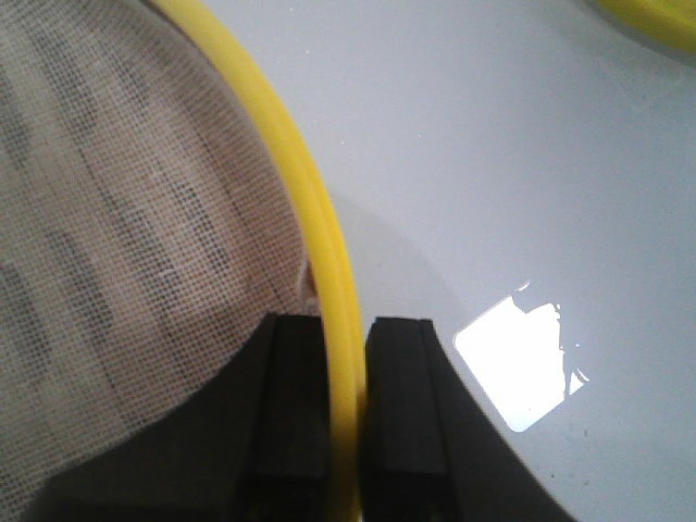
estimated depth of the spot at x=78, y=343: 14.4 centimetres
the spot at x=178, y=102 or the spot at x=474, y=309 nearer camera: the spot at x=178, y=102
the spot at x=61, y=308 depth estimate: 14.6 centimetres
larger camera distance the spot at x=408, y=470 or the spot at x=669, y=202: the spot at x=669, y=202
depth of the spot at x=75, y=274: 14.6 centimetres
